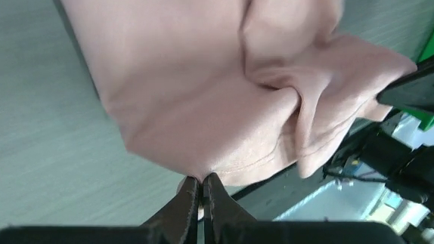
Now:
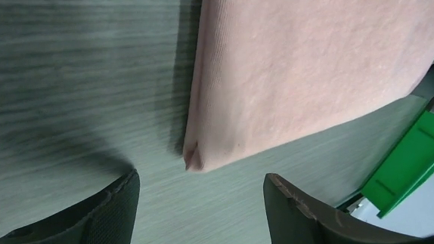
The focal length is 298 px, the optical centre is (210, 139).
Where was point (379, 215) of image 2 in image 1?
[421, 127]
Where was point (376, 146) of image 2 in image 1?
[398, 32]
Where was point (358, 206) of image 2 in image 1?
[397, 126]
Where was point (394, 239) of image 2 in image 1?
on the gripper
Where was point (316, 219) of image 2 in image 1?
on the gripper
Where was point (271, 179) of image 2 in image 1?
on the gripper
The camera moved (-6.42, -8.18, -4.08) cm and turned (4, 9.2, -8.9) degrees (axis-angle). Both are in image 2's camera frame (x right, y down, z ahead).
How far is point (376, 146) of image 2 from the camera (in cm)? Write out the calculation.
Same point in image 1: (398, 32)
Lens distortion: small
Without the rotation = (398, 32) rotated by (-4, -9.2, 8.9) degrees = (345, 86)
Disparity in y = 86 - 146 = -60 px
Pixels from centre = 86 - 139 = -53 px
Depth = (focal length × move down - pixels from centre × move ahead) / disparity = (298 × (-8.18) - (-53) × (-4.08)) / (-60) = (-2437.64 - 216.24) / (-60) = -2653.88 / (-60) = 44.2 cm
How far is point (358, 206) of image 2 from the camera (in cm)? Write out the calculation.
Same point in image 1: (397, 126)
Lens distortion: small
Without the rotation = (397, 126) rotated by (-4, -9.2, 8.9) degrees = (335, 170)
Disparity in y = 170 - 206 = -36 px
Pixels from centre = 170 - 139 = 31 px
Depth = (focal length × move down - pixels from centre × move ahead) / disparity = (298 × (-8.18) - 31 × (-4.08)) / (-36) = (-2437.64 - (-126.48)) / (-36) = -2311.16 / (-36) = 64.2 cm
